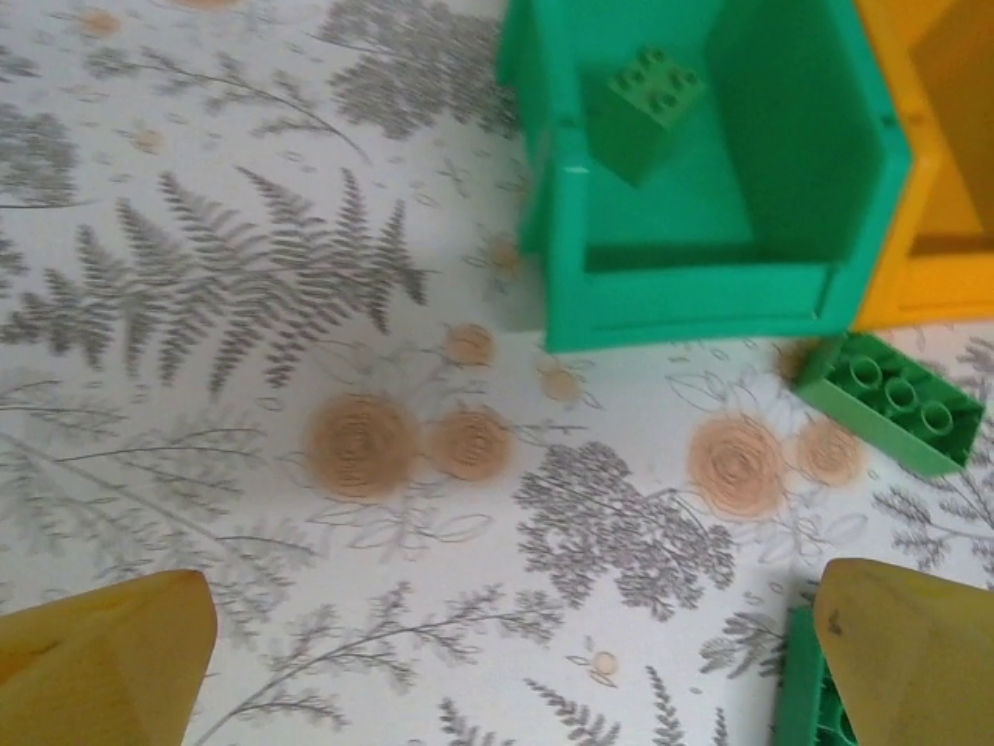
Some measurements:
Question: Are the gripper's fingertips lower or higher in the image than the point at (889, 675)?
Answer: higher

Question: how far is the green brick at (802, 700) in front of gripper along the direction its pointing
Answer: 63 millimeters

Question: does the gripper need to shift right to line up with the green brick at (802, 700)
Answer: yes

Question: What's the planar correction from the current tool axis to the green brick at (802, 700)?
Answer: 98 millimeters to the right; 113 millimeters down

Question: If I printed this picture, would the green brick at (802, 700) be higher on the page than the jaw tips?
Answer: no

